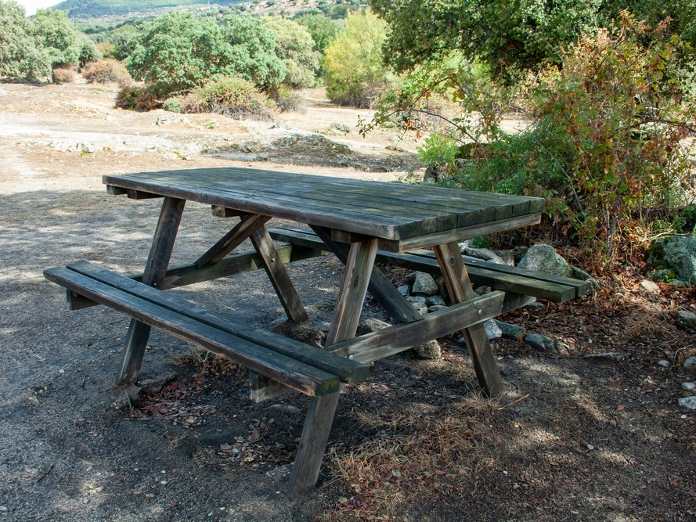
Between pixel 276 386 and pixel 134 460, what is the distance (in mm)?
831

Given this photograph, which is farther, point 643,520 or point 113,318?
point 113,318

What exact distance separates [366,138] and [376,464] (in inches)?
645

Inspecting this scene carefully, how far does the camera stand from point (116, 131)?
15.6 metres

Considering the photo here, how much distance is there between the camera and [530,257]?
429 cm

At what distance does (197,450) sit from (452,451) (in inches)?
43.7

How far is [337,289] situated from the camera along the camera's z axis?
4.81 meters

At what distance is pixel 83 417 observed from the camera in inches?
110

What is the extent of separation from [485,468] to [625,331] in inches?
70.5

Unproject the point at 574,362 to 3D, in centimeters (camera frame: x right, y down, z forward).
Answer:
(132, 60, 341)

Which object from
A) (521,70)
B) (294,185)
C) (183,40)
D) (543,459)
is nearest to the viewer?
(543,459)

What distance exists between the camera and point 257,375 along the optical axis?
2085 millimetres

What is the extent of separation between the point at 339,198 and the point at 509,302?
105 centimetres

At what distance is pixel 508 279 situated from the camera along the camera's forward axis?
2.99 m

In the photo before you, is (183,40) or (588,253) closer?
(588,253)

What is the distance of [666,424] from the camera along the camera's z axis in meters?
2.75

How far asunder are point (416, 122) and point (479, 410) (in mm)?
10675

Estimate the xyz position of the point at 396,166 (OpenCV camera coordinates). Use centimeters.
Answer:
(110, -215, 1315)

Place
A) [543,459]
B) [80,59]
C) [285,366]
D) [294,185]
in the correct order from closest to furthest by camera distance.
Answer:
[285,366] → [543,459] → [294,185] → [80,59]

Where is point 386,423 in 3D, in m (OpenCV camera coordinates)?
(0.18, 0.76, 2.70)

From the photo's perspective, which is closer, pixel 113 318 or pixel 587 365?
pixel 587 365

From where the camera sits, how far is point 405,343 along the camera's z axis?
2.49 metres

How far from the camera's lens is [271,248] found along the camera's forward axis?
3728 millimetres
